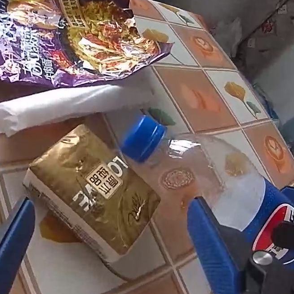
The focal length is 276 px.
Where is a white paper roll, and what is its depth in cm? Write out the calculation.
Location: (62, 106)
Endpoints: (66, 88), (73, 118)
Size in the image = √((73 - 66)² + (118 - 88)²) = 31 px
Real size ≈ 2.1 cm
Depth = focal length × real size / size in the image = 276 × 2.1 / 31 = 18.7 cm
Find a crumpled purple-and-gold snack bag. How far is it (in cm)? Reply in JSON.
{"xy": [53, 34], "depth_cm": 25.9}
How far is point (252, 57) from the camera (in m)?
1.45
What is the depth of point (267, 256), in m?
0.07
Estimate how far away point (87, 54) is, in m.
0.26
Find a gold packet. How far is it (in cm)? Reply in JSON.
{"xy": [98, 192], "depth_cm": 15.3}
